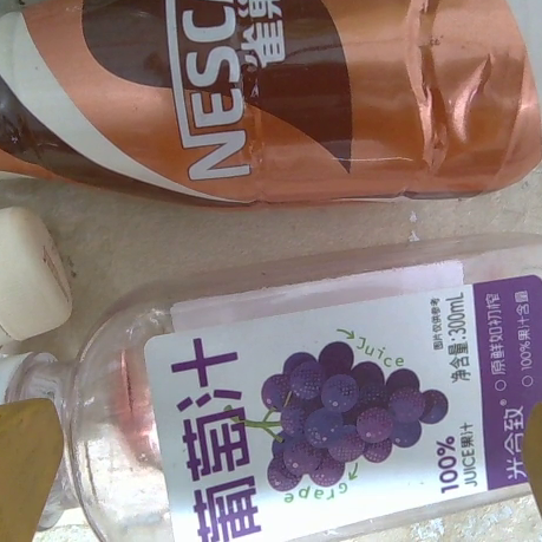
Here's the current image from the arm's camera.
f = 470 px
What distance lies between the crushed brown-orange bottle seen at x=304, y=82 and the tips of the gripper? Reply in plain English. The Euclidean distance from the gripper fingertips to the crushed brown-orange bottle seen at x=304, y=82 is 6.6 cm.
